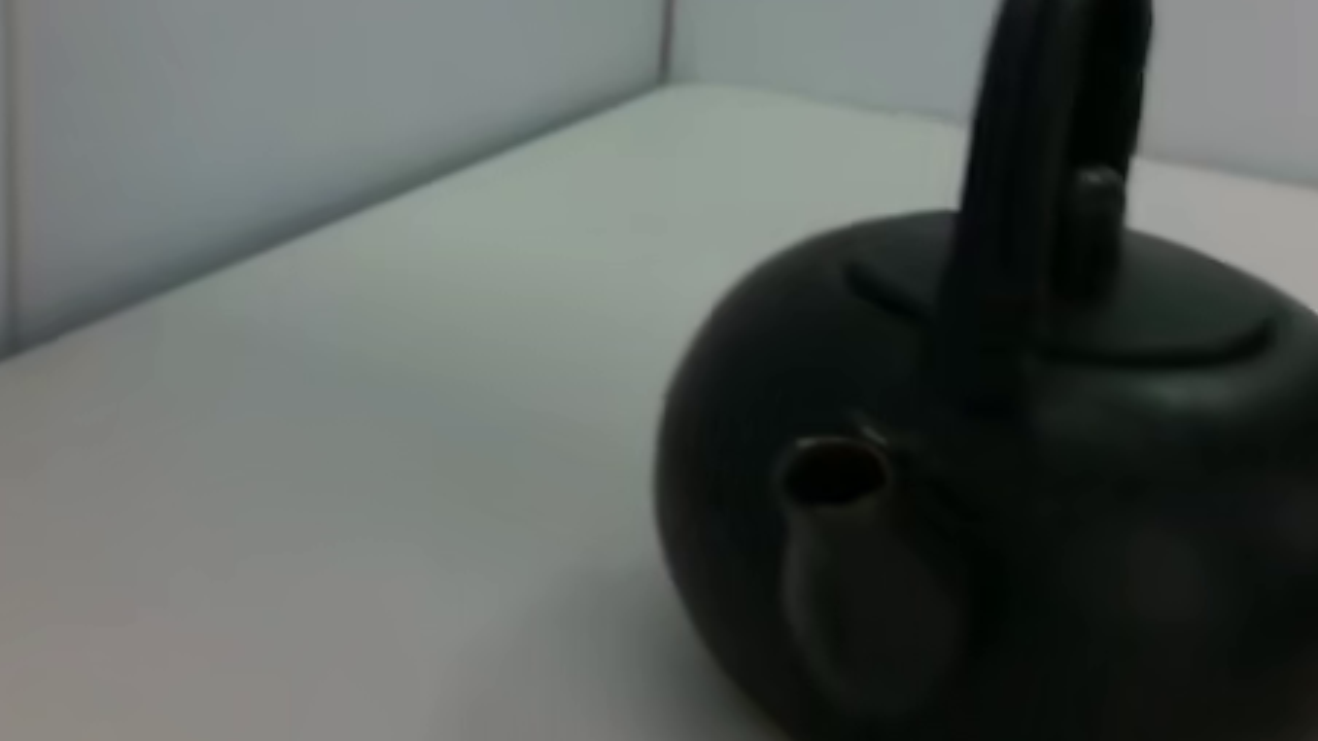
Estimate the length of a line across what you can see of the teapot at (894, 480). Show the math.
True size ~ 12.1 cm
Edge pixels: (679, 591), (1274, 286)
Size in the image = sqrt((1274 - 679)**2 + (591 - 286)**2) = 669 px
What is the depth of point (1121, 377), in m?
0.29
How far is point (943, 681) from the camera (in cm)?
28.5
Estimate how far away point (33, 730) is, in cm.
33.3
